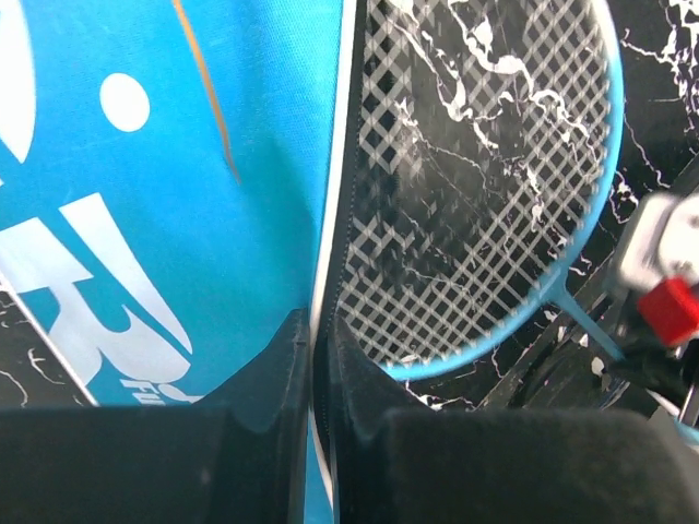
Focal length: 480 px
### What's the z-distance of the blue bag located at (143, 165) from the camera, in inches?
Around 9 in

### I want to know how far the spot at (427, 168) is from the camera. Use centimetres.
Around 32 cm

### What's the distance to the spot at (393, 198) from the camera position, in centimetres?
Around 32 cm

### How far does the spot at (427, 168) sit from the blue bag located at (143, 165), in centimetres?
Around 18 cm

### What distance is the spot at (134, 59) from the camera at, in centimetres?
Around 21 cm

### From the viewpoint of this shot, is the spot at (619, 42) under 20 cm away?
No

